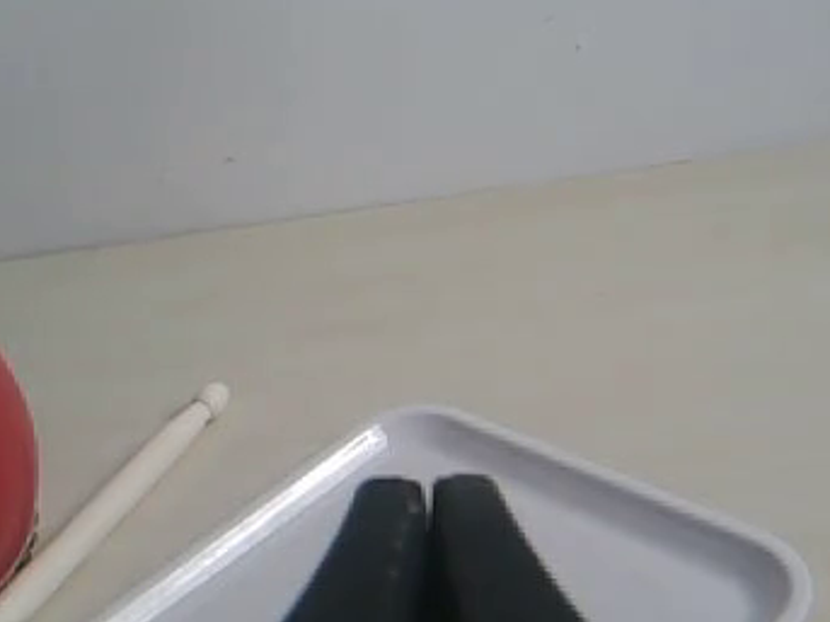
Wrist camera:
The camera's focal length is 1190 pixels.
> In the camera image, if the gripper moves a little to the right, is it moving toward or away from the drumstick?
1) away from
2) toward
1
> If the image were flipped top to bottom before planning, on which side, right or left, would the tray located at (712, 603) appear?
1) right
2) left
1
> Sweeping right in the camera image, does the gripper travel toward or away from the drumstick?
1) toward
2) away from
2
